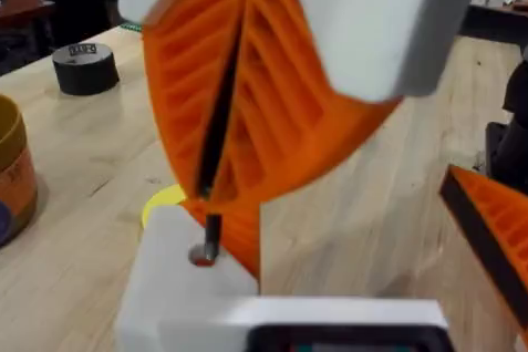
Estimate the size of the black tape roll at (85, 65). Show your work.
Physical span ≈ 8.3 cm
Edge pixels: (56, 76), (114, 61)
Span in the image = sqrt((114 - 56)^2 + (76 - 61)^2) = 60 px
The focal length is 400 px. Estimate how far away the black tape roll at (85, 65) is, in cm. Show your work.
Depth = focal length * physical span / span in the image = 400 * 8.3 / 60 = 55.3 cm
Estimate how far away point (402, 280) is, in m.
0.346
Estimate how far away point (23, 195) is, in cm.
35.7
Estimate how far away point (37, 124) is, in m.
0.523
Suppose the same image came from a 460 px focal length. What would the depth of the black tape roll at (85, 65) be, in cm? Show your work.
Depth = focal length * physical span / span in the image = 460 * 8.3 / 60 = 63.6 cm
